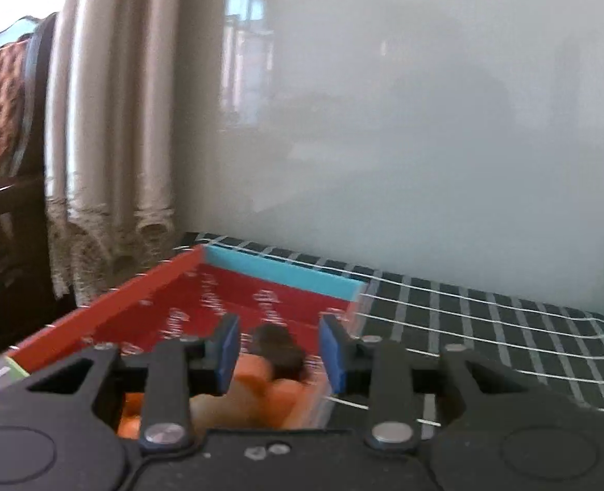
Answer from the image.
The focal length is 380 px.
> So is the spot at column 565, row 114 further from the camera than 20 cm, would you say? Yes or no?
yes
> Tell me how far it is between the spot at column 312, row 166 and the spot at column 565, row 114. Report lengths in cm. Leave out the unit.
36.6
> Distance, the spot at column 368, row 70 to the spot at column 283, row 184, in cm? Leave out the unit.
20.5
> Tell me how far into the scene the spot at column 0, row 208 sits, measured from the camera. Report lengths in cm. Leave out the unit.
47.3
